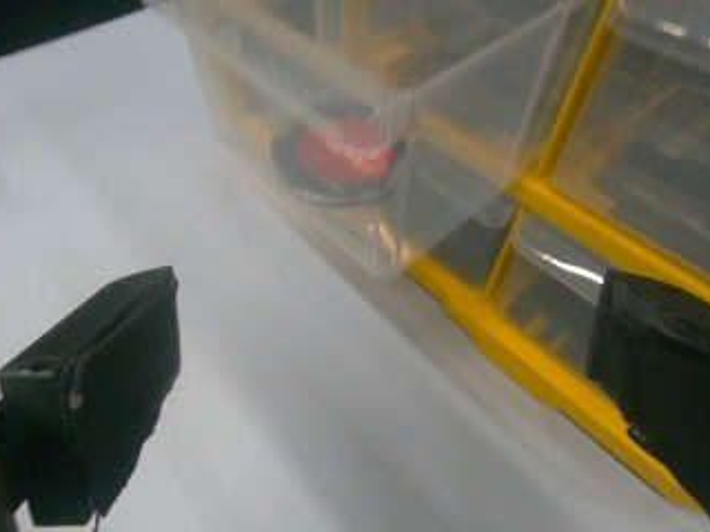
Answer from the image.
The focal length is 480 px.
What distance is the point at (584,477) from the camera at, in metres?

~0.249 m

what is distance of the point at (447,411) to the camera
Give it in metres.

~0.268 m

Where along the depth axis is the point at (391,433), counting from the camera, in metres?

~0.260 m

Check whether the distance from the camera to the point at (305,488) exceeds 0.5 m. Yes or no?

no

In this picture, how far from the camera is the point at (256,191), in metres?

~0.371 m

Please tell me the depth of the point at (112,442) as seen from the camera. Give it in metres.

~0.067 m

